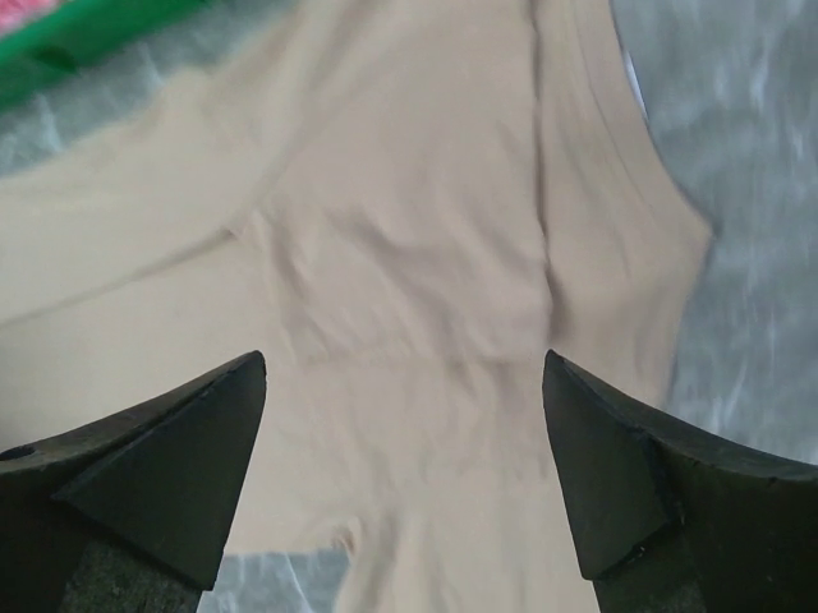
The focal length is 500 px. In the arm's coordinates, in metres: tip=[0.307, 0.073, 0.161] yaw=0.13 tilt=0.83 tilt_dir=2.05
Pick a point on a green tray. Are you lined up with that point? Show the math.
Green tray: at (69, 38)
Spot straight below the gripper: (504, 310)
Offset right in the picture ≈ -0.269 m
Offset up in the picture ≈ 0.169 m
Picture right, in the arm's axes = (cos(yaw), sin(yaw)) = (cos(0.13), sin(0.13)) = (0.992, 0.130)
Picture up, in the arm's axes = (-sin(yaw), cos(yaw)) = (-0.130, 0.992)
Move = offset right × picture right + offset up × picture up = -0.269 × (0.992, 0.130) + 0.169 × (-0.130, 0.992) = (-0.289, 0.133) m
New position = tip + move = (0.307, 0.073) + (-0.289, 0.133) = (0.018, 0.206) m
Distance to move = √((-0.289)² + 0.133²) = 0.318 m
Lined up (within 0.02 m)? 0.318 ≥ 0.02, so no
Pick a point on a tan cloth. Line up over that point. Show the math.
Tan cloth: at (390, 203)
Spot straight below the gripper: (504, 310)
Offset right in the picture ≈ -0.069 m
Offset up in the picture ≈ 0.063 m
Picture right, in the arm's axes = (cos(yaw), sin(yaw)) = (cos(0.13), sin(0.13)) = (0.992, 0.130)
Picture up, in the arm's axes = (-sin(yaw), cos(yaw)) = (-0.130, 0.992)
Move = offset right × picture right + offset up × picture up = -0.069 × (0.992, 0.130) + 0.063 × (-0.130, 0.992) = (-0.077, 0.054) m
New position = tip + move = (0.307, 0.073) + (-0.077, 0.054) = (0.230, 0.127) m
Distance to move = √((-0.077)² + 0.054²) = 0.094 m
Lined up already (within 0.02 m)? 0.094 ≥ 0.02, so no
